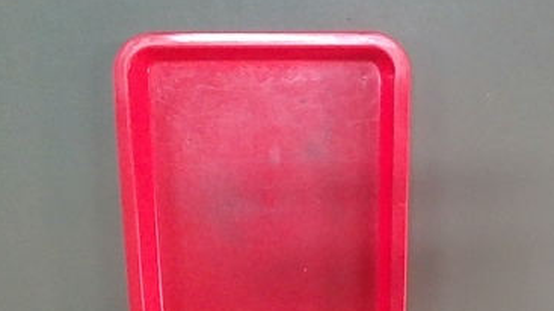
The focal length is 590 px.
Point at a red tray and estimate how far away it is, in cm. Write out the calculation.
Position in the image: (263, 142)
Edges: (123, 206), (406, 206)
Size in the image = 406 − 123 = 283 px
Physical size ≈ 26.3 cm
Distance = focal length × physical size ÷ size in the image = 590 × 26.3 ÷ 283 = 54.8 cm
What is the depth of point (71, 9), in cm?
53.1
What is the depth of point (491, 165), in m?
0.568
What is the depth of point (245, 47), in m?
0.521
